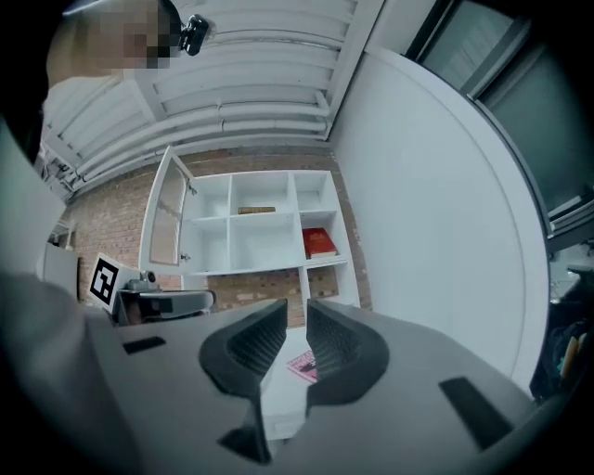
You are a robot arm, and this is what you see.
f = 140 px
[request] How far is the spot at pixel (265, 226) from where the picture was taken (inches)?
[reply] roughly 40 in
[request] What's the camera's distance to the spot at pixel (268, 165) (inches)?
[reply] roughly 51 in
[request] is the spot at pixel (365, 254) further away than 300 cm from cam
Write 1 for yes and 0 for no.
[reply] 0
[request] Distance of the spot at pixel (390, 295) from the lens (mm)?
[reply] roughly 832 mm
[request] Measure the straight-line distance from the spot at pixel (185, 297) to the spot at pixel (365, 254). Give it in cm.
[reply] roughly 119 cm
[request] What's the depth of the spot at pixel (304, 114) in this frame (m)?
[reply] roughly 1.04 m
